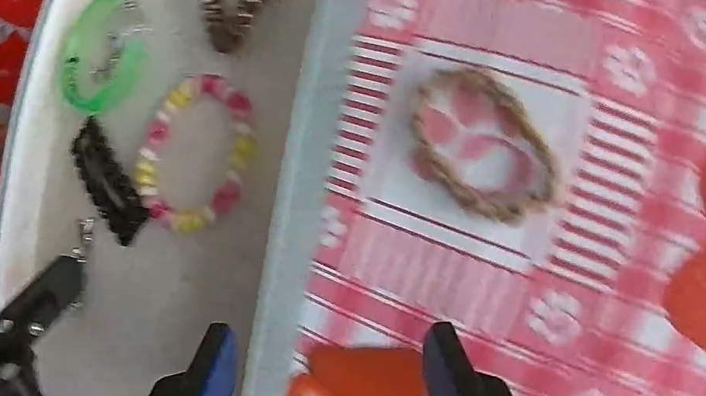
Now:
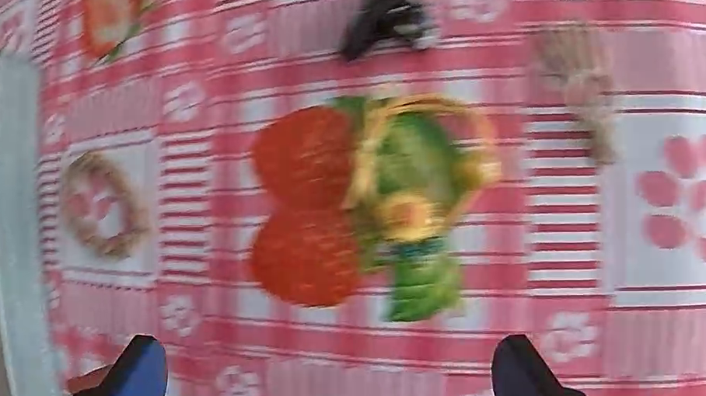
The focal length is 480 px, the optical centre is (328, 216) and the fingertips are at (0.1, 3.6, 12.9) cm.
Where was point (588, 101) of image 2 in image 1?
out of view
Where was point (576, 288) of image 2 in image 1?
out of view
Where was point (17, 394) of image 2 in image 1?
[262, 344]
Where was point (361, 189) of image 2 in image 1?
out of view
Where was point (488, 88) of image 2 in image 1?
out of view
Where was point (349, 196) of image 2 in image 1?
out of view
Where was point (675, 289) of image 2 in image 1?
out of view
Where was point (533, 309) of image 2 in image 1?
out of view
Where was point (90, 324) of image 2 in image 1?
[394, 287]
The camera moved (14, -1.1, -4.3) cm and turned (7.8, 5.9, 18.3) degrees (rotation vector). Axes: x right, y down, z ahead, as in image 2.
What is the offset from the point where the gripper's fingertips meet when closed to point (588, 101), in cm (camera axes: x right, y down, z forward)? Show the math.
Match in image 1: out of view, so can't triangulate
Estimated depth ≈ 14.6 cm
Right of the camera ≈ 9.1 cm
Down from the camera ≈ -4.0 cm
From the fingertips = (right, down, depth) - fingertips = (9.1, -4.0, 14.6) - (0.1, 3.6, 12.9) = (9.0, -7.6, 1.7) cm
If I closed now, would that point be between the fingertips? no
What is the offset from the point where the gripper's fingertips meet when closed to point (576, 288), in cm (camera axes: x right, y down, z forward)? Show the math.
Match in image 1: out of view, so can't triangulate
Estimated depth ≈ 14.6 cm
Right of the camera ≈ 8.4 cm
Down from the camera ≈ 2.5 cm
From the fingertips = (right, down, depth) - fingertips = (8.4, 2.5, 14.6) - (0.1, 3.6, 12.9) = (8.3, -1.1, 1.7) cm
If I closed now, would that point be between the fingertips? no
